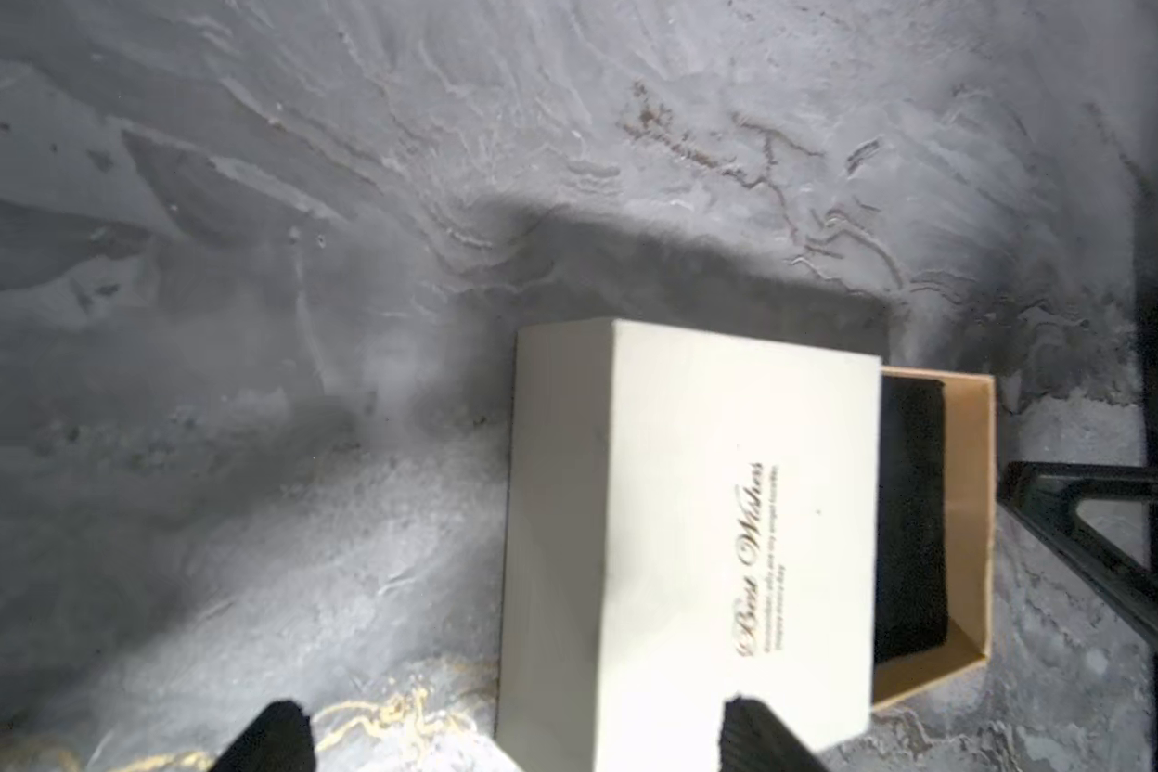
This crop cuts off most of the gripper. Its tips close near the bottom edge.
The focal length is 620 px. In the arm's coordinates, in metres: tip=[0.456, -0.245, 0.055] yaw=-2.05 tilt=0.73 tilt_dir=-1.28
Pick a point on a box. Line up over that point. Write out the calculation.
Box: pixel (696, 446)
Spot straight below the gripper: (408, 644)
Error right in the picture ~ 0.047 m
Error up in the picture ~ 0.039 m
Picture right, in the arm's axes = (cos(yaw), sin(yaw)) = (cos(-2.05), sin(-2.05)) = (-0.461, -0.887)
Picture up, in the arm's axes = (-sin(yaw), cos(yaw)) = (0.887, -0.461)
Move = error right * picture right + error up * picture up = 0.047 * (-0.461, -0.887) + 0.039 * (0.887, -0.461) = (0.013, -0.060) m
Goal = tip + move = (0.456, -0.245) + (0.013, -0.060) = (0.469, -0.305) m
Length of the move = sqrt(0.013**2 + (-0.060)**2) = 0.061 m
Lined up to begin with (within 0.02 m)? 0.061 >= 0.02, so no
